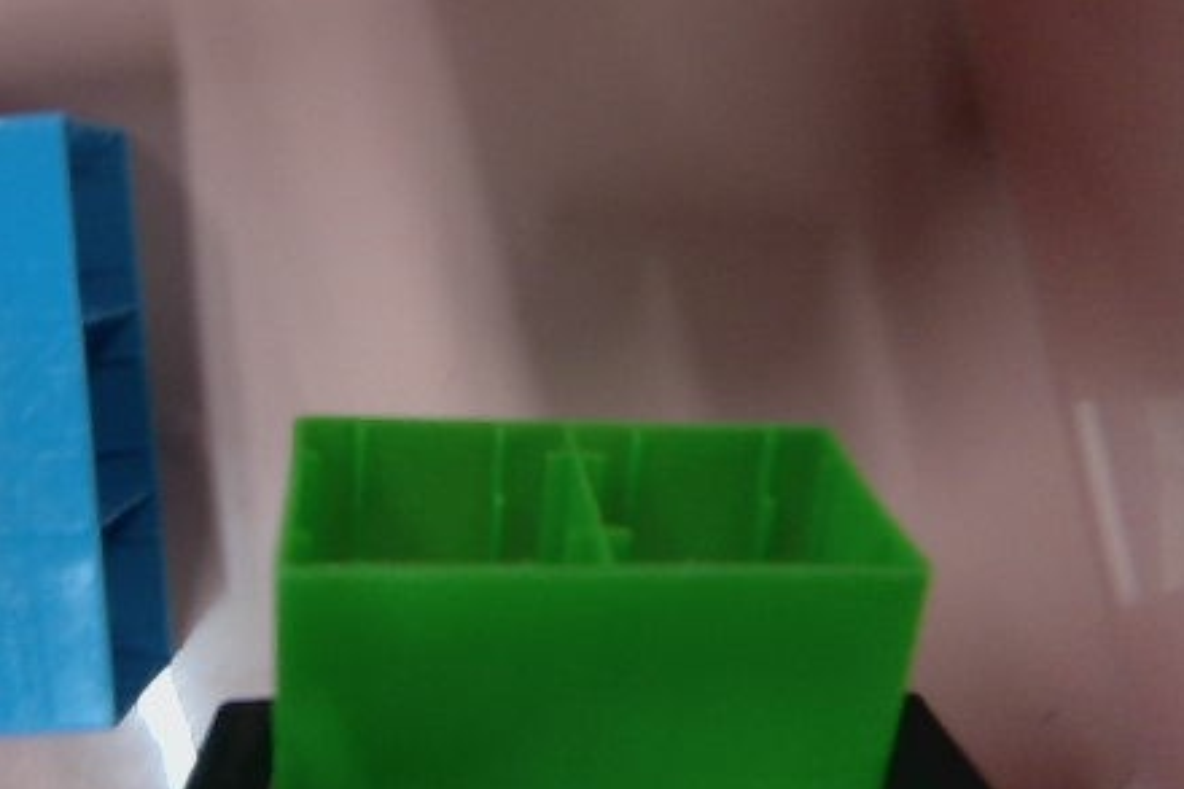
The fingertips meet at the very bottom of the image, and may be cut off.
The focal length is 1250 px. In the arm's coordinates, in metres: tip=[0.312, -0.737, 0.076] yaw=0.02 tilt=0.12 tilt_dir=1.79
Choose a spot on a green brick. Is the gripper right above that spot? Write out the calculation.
Green brick: pixel (590, 663)
Going straight down, the gripper lands at: (566, 753)
Error right in the picture ~ 0.001 m
Error up in the picture ~ 0.020 m
Picture right, in the arm's axes = (cos(yaw), sin(yaw)) = (cos(0.02), sin(0.02)) = (1.000, 0.020)
Picture up, in the arm's axes = (-sin(yaw), cos(yaw)) = (-0.020, 1.000)
Move = error right * picture right + error up * picture up = 0.001 * (1.000, 0.020) + 0.020 * (-0.020, 1.000) = (0.001, 0.020) m
Target = tip + move = (0.312, -0.737) + (0.001, 0.020) = (0.313, -0.717) m
Distance to move = sqrt(0.001**2 + 0.020**2) = 0.02002 m
Lined up (within 0.02 m)? 0.02002 >= 0.02, so no
